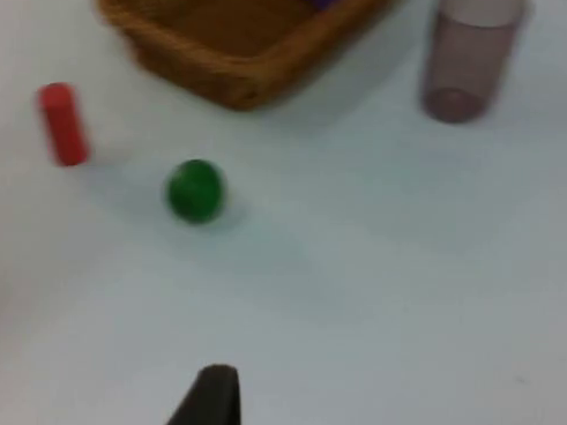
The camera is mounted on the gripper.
**Question:** Estimate the distance between the camera and the basket at pixel 226,66. I need it in inches.
**Answer:** 21.5 inches

**Question:** I need to know which of pixel 532,222 and pixel 289,116 is farther from the camera.
**Answer:** pixel 289,116

**Question:** Is pixel 142,163 farther from the camera than pixel 345,320? Return a boolean.
**Answer:** true

